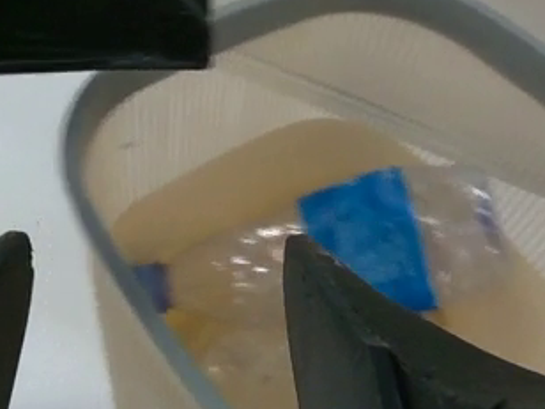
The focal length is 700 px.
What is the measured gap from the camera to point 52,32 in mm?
161

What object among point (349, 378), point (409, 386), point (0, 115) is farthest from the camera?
point (0, 115)

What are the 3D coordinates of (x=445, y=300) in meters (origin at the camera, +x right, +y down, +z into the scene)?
(0.093, 0.052, 0.399)

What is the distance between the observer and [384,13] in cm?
39.0

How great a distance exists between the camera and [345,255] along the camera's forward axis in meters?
0.402

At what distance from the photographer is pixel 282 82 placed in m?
0.399

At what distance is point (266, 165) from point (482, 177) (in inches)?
5.03

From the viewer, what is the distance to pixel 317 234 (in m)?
0.410

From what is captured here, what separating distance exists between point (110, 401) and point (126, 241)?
0.180m

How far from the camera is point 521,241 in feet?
1.345

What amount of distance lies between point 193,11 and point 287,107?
25.3cm

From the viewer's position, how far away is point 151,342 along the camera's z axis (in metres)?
0.240

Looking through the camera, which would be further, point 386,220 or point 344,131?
point 344,131

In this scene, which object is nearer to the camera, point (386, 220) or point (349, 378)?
point (349, 378)

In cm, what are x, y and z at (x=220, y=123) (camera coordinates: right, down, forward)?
(-3.0, -4.6, 39.0)

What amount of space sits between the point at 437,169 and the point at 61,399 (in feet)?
1.031

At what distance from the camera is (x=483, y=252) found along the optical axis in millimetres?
411

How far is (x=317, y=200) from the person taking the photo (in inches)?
16.42

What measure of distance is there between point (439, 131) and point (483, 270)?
8.5cm

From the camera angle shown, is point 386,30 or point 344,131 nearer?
point 386,30

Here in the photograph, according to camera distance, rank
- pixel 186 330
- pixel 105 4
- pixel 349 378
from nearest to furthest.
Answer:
pixel 349 378, pixel 105 4, pixel 186 330

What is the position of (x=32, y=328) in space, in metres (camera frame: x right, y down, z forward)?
(-0.189, 0.098, 0.535)

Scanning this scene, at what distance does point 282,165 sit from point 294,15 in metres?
0.115
